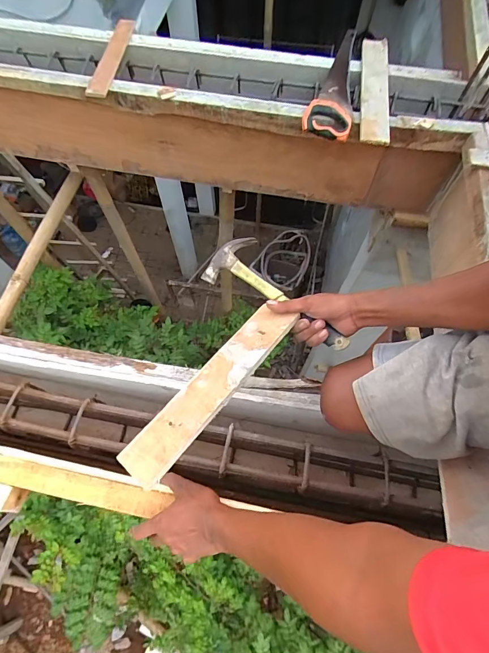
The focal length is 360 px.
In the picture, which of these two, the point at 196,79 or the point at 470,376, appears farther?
the point at 196,79

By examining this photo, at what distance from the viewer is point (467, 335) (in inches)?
19.28

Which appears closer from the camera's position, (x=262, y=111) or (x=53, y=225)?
(x=262, y=111)

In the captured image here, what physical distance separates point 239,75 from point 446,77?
626mm

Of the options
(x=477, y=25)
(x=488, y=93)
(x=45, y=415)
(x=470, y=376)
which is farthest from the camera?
(x=477, y=25)

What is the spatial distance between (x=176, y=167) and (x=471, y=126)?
91.8cm

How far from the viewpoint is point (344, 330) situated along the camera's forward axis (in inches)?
22.73

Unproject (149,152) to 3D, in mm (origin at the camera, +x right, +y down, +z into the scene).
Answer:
(-325, -596, 1228)

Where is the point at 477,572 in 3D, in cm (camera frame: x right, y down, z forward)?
(13.7, 14.4, 21.0)

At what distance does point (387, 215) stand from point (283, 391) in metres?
0.95

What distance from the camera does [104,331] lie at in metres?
2.08

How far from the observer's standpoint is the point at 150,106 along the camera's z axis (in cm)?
105.5

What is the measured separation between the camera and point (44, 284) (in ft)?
6.22

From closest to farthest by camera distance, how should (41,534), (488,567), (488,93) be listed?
(488,567) < (488,93) < (41,534)

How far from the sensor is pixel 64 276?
7.193 feet

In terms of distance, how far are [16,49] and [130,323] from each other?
4.550 ft

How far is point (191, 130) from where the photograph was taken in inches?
45.51

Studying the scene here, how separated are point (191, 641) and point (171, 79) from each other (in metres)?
2.27

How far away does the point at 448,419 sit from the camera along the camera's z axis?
0.49 metres

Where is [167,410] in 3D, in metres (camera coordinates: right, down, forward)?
(-0.114, 0.124, 0.528)

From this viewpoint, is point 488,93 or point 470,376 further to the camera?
point 488,93

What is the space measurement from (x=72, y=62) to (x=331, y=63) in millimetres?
790

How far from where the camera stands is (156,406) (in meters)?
0.92
